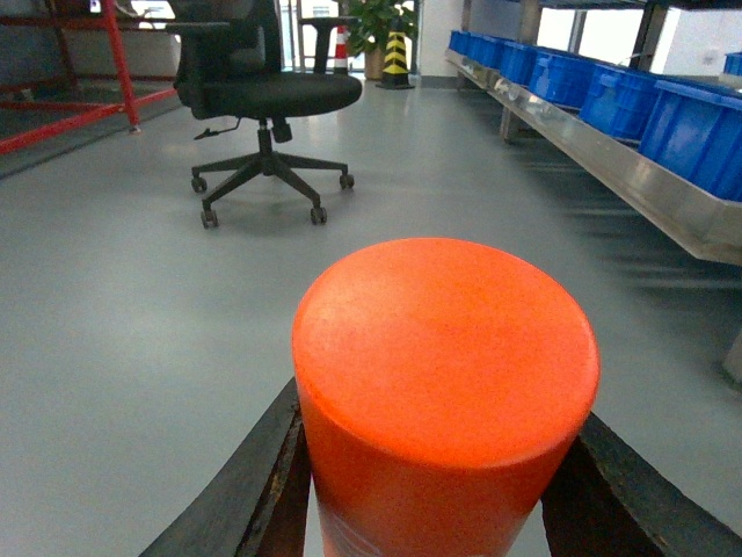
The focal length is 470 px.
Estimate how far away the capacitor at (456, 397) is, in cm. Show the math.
Actual span ≈ 4.0 cm
Endpoints: (298, 397), (595, 397)
Span in the image = 595 − 298 = 297 px
Distance = focal length × actual span ÷ span in the image = 470 × 4.0 ÷ 297 = 6.3 cm
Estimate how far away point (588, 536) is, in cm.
7.1
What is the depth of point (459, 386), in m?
0.060
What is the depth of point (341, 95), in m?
1.507
